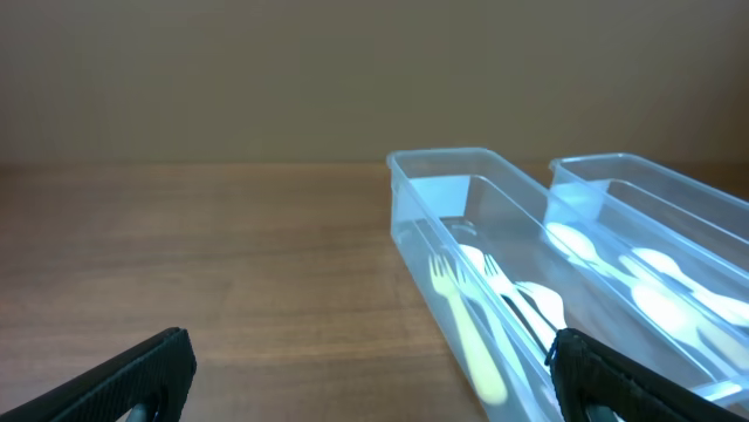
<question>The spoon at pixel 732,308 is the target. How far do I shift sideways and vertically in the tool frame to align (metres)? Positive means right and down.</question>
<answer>0.337, 0.165</answer>
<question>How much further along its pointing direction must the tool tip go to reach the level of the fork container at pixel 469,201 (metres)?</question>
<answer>0.362</answer>
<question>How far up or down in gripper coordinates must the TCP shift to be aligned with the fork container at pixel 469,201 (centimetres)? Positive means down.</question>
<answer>12.4</answer>
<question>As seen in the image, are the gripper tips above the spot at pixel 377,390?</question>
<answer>yes</answer>
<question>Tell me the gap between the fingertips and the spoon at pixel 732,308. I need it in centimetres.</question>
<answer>42.9</answer>
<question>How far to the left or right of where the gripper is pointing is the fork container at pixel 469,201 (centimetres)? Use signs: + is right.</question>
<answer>11.8</answer>
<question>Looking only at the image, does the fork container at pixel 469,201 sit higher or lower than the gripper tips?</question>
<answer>higher</answer>
